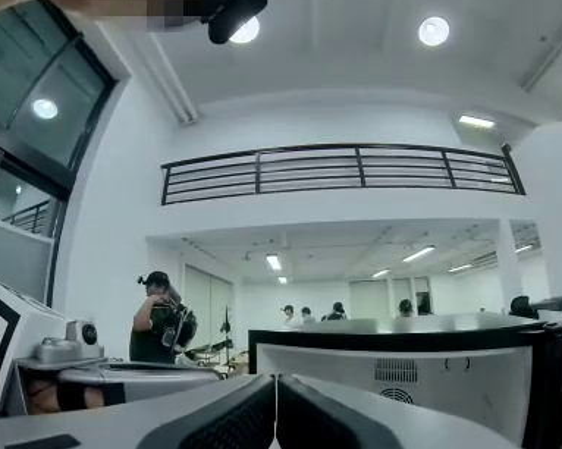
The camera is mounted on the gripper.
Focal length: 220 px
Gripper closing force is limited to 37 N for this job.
how far away is point (421,370) from the camera in this shot
Tell me briefly.

Point (421,370) sits about 0.33 metres away.

How far from the camera would you say point (402,278) is? Tell me briefly.

Maybe 4.78 metres.

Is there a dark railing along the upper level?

Yes, there is.

Between point (402,278) and the spot at pixel (423,376), what's the distance? Tell me briefly.

~5.26 metres

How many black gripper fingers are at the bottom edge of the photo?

Two

Ranking the spot at pixel (423,376) and point (84,241) by distance from the camera, which comes out farther? Tell me briefly.

Probably point (84,241).

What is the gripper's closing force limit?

37 N

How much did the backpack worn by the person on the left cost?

The photo can't show what the backpack cost.

